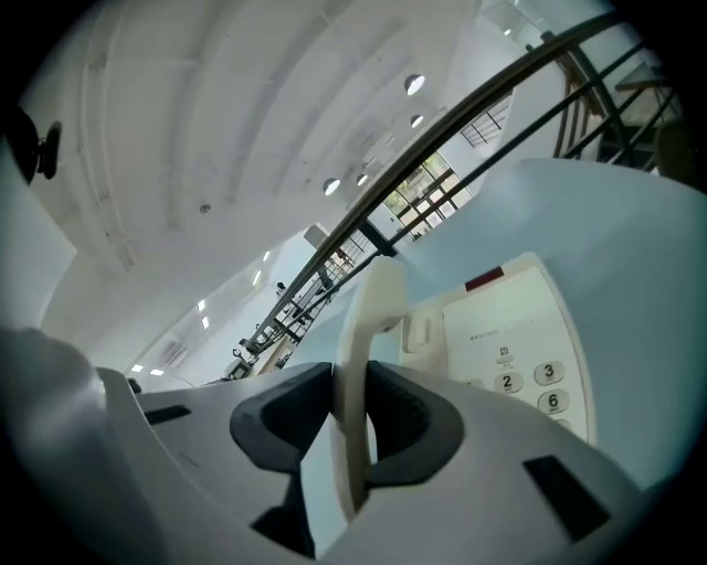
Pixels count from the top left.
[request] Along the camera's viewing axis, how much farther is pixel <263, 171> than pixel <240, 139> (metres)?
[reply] about 1.22 metres
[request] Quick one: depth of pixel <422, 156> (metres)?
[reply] about 0.51 metres
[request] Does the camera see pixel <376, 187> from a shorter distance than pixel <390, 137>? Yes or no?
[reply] yes
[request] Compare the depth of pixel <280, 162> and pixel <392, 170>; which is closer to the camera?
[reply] pixel <392, 170>
